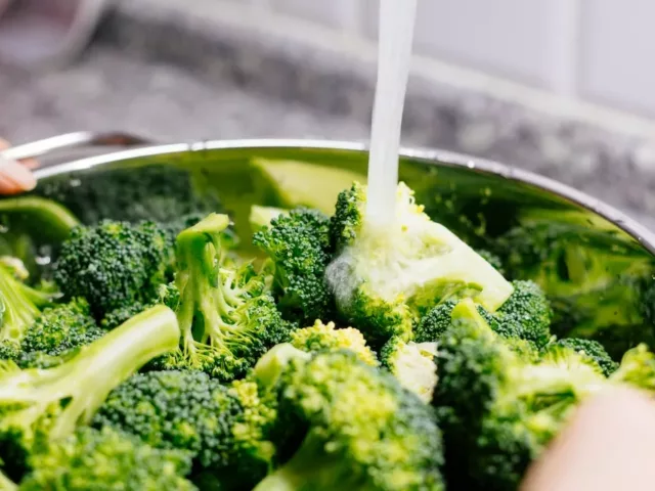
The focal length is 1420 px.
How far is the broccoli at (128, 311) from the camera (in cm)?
45.6
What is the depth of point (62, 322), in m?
0.445
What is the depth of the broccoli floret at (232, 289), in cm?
43.4
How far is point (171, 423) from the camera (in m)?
0.390
